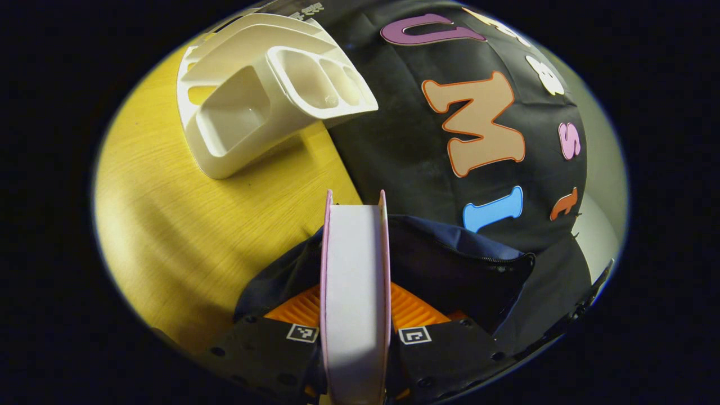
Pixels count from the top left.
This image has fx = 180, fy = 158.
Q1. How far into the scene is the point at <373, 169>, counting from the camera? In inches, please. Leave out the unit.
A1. 20.5

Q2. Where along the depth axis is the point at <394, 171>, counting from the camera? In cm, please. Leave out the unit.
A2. 50.7

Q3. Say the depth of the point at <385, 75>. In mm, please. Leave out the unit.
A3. 351

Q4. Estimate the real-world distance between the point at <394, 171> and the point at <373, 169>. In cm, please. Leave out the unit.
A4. 6.0

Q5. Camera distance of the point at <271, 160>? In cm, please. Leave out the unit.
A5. 23.9

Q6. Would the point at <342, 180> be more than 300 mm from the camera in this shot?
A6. Yes.

